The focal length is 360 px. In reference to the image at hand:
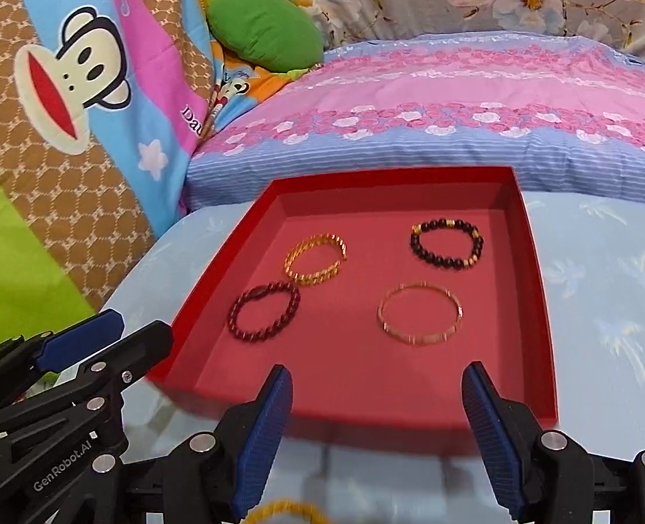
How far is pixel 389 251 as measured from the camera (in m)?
0.30

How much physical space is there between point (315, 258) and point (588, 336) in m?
0.23

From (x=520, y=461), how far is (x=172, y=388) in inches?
7.68

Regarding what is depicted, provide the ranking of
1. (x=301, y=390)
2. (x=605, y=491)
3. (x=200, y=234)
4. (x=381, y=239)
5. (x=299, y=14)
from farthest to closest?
(x=299, y=14) > (x=200, y=234) > (x=381, y=239) > (x=301, y=390) > (x=605, y=491)

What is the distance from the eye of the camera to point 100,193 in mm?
385

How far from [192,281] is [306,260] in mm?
128

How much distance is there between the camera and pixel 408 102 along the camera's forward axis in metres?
0.50

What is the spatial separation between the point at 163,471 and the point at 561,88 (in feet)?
2.28

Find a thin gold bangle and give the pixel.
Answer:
(382, 314)

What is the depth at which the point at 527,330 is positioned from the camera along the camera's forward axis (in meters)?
0.20

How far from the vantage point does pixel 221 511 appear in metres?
0.06

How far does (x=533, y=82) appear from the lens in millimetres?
501

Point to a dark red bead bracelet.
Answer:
[234, 317]

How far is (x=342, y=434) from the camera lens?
0.17 meters

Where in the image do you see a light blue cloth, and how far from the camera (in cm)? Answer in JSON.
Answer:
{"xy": [635, 329], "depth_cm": 17.3}

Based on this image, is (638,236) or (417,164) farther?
(417,164)

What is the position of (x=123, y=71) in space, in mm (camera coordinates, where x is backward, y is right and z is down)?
(-405, -298, -275)

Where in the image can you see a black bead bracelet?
(422,254)

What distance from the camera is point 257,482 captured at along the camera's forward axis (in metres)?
0.07

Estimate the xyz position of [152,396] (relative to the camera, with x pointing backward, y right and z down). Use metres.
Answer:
(-0.256, -0.143, 0.106)

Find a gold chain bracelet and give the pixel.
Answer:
(312, 277)

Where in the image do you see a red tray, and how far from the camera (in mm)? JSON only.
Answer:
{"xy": [364, 433], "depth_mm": 156}

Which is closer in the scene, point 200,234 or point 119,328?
point 119,328
